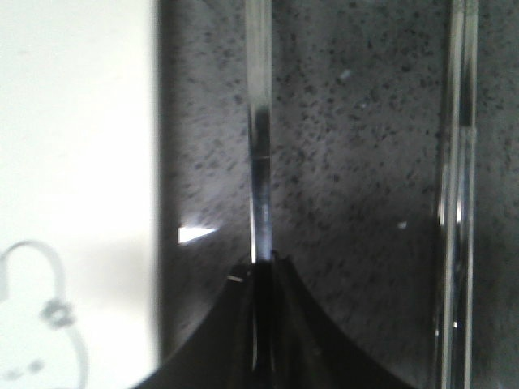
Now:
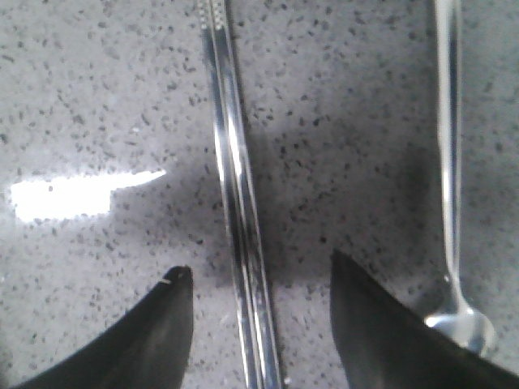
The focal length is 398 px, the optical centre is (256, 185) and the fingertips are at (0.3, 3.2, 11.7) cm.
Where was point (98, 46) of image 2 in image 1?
[344, 24]
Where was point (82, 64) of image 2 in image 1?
[325, 39]
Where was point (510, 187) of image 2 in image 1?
out of view
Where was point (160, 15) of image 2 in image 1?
[408, 1]
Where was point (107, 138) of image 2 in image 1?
[333, 110]
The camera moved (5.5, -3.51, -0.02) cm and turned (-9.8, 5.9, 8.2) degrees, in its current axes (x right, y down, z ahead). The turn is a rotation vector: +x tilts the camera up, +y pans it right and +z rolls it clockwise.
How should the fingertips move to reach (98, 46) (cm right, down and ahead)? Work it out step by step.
Same point in image 1: (344, 24)
Lens distortion: small
With the camera's turn undone = (344, 24) rotated by (9.8, -5.9, -8.2) degrees = (277, -68)
Shift in x = 277 - 98 = 179 px
Pixels from centre = 277 - 256 = 21 px
Depth = (focal length · move right - pixels from centre · move ahead) / shift = (398 · 5.5 - 21 · (-0.02)) / 179 = (2189 - (-0.42)) / 179 = 2189.42 / 179 = 12.2 cm
Right of the camera = (x - centre x) · depth / focal length = (98 - 256) · 12.2 / 398 = -4.8 cm
Down from the camera = (y - centre y) · depth / focal length = (46 - 185) · 12.2 / 398 = -4.3 cm
From the fingertips = (right, down, depth) - fingertips = (-4.8, -4.3, 12.2) - (0.3, 3.2, 11.7) = (-5.1, -7.5, 0.5) cm
Between the fingers? no
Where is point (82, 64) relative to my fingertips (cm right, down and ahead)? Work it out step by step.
Same point in image 1: (325, 39)
Lens distortion: small
With the camera's turn undone = (325, 39) rotated by (9.8, -5.9, -8.2) degrees = (259, -48)
Shift in x = 259 - 82 = 177 px
Pixels from centre = 259 - 256 = 3 px
Depth = (focal length · move right - pixels from centre · move ahead) / shift = (398 · 5.5 - 3 · (-0.02)) / 177 = (2189 - (-0.06)) / 177 = 2189.06 / 177 = 12.4 cm
Right of the camera = (x - centre x) · depth / focal length = (82 - 256) · 12.4 / 398 = -5.4 cm
Down from the camera = (y - centre y) · depth / focal length = (64 - 185) · 12.4 / 398 = -3.8 cm
From the fingertips = (right, down, depth) - fingertips = (-5.4, -3.8, 12.4) - (0.3, 3.2, 11.7) = (-5.7, -7.0, 0.7) cm
Between the fingers? no
